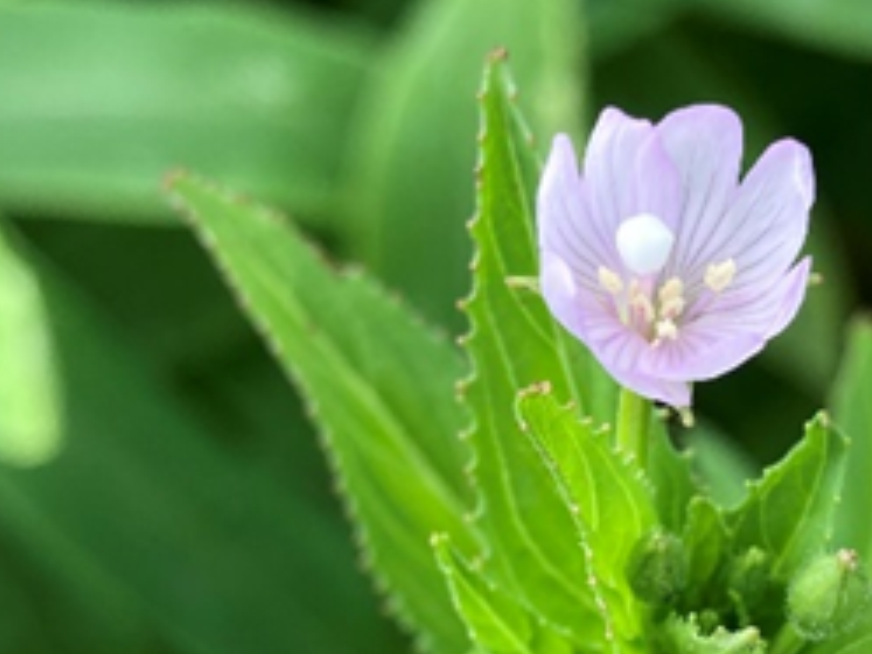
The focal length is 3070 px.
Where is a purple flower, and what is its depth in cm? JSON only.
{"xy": [674, 246], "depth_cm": 11.8}
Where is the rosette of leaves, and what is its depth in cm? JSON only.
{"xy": [639, 606], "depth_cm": 11.7}
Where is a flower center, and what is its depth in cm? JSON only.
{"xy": [670, 292], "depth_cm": 11.7}
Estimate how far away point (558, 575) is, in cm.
12.4
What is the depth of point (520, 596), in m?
0.12
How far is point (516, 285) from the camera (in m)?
0.12
